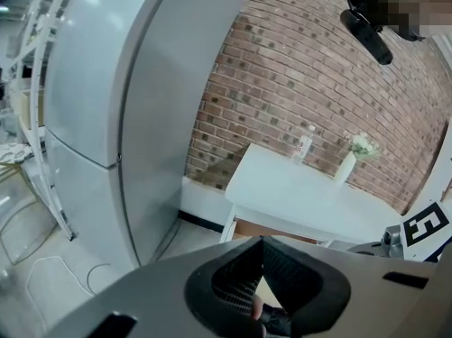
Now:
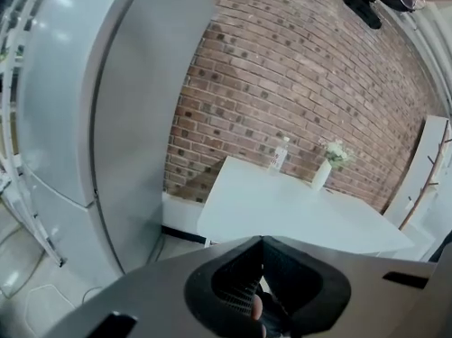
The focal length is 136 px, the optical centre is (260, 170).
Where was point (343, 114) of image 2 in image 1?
[367, 108]
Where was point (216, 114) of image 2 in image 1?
[242, 100]
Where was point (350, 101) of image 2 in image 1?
[375, 95]
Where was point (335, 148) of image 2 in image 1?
[360, 140]
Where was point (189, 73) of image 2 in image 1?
[217, 61]
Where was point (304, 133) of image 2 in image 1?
[329, 125]
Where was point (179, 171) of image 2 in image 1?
[202, 156]
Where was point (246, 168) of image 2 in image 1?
[270, 155]
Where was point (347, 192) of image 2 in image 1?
[369, 191]
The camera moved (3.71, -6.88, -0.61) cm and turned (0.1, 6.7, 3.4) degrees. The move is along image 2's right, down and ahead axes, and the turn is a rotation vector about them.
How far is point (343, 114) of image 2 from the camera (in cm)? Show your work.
Match in image 1: (367, 108)
Lens distortion: too large to triangulate
Depth by eye ≈ 80.7 cm
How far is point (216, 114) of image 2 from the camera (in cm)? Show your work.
Match in image 1: (242, 100)
Lens distortion: small
With the camera's turn undone = (242, 100) rotated by (-0.1, -6.7, -3.4) degrees = (221, 100)
Parallax in y = 100 - 114 = -14 px
Pixels from centre = 100 - 170 = -70 px
Depth = (focal length · move down - pixels from centre · move ahead) / parallax = (136 · (-6.88) - (-70) · (-0.61)) / (-14) = (-935.68 - 42.7) / (-14) = -978.38 / (-14) = 69.9 cm
